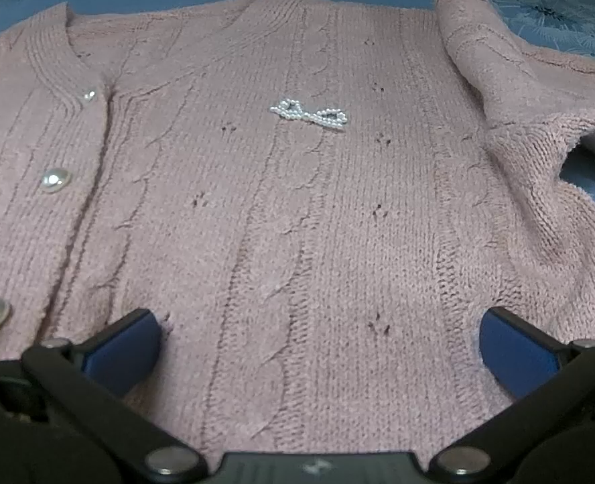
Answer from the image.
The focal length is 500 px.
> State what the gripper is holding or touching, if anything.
Nothing clearly held; its fingers are open over the garment
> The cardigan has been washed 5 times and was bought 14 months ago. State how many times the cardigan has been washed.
The cardigan has been washed 5 times.
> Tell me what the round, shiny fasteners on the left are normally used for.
Fastening the front of a garment
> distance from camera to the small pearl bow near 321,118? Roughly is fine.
approximately 23 centimetres
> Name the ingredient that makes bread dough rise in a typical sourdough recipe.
Sourdough starter (wild yeast)
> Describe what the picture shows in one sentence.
A pale pink knitted cardigan with pearl-like buttons and a small beaded bow lies spread on a blue surface, with a gripper's two blue-padded fingers at the bottom edge.
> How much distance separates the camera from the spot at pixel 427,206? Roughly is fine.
approximately 19 centimetres
